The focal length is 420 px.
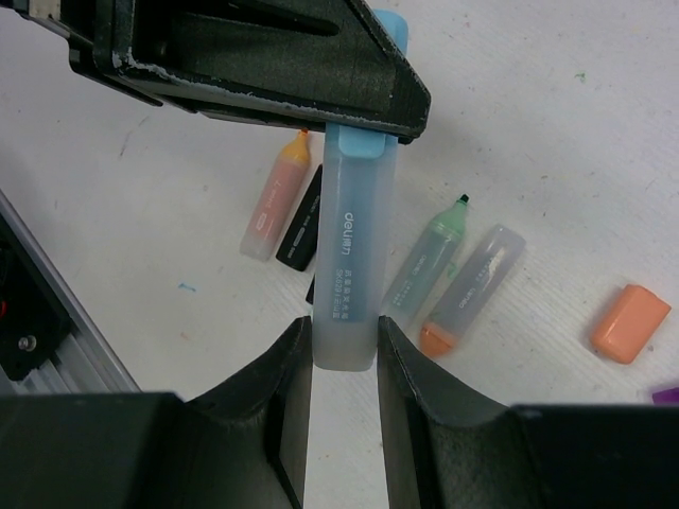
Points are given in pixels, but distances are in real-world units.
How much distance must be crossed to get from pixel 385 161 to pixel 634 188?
189 millimetres

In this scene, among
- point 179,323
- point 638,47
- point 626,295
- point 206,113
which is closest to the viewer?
point 206,113

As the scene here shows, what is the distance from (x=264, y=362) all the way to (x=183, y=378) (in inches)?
9.56

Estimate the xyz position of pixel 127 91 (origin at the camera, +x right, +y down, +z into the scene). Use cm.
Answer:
(-6.6, -5.1, 12.4)

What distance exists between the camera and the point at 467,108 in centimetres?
28.1

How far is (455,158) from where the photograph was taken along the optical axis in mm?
278

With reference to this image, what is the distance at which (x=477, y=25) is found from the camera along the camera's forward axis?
287 millimetres

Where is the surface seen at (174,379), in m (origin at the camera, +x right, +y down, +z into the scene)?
(-0.131, 0.089, 0.313)

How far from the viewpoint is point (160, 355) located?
32.0 cm

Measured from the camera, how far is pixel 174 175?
1.121 ft

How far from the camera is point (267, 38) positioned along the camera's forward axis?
0.111 meters

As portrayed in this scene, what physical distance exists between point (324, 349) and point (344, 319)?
12mm

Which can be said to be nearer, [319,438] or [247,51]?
[247,51]

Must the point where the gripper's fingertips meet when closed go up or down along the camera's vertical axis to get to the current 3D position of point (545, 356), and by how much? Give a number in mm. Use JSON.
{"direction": "down", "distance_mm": 39}

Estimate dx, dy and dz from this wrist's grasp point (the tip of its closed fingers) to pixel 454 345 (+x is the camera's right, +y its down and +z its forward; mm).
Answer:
(66, 33, 102)

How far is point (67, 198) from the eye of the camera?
1.221ft

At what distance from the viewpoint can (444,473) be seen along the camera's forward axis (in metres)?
0.051

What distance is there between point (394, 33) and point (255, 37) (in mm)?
40

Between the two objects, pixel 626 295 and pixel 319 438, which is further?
pixel 319 438

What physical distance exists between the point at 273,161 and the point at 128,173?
13.7 centimetres

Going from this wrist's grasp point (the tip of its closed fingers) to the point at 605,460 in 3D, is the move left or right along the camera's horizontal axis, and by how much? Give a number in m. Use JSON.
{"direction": "right", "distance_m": 0.021}

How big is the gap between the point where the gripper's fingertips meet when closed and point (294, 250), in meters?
0.145

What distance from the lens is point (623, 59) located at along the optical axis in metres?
0.258

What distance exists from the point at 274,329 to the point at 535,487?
27.6 cm

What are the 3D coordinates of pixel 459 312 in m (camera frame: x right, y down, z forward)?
(0.067, 0.031, 0.251)

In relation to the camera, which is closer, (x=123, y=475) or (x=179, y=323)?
(x=123, y=475)

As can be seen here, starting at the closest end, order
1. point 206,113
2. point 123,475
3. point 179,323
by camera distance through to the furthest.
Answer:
1. point 123,475
2. point 206,113
3. point 179,323
